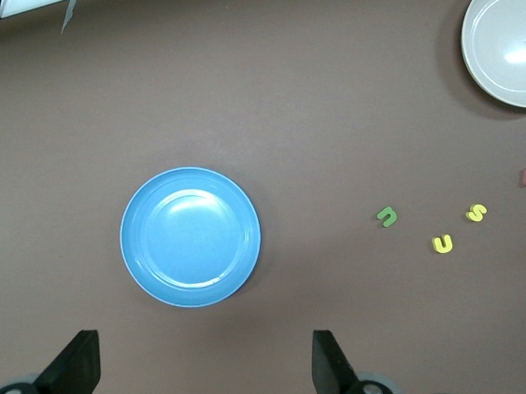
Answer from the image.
(1) How far are the pincers' tips from the blue plate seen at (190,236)? Answer in a sentence.
Solution: It's 36.4 cm.
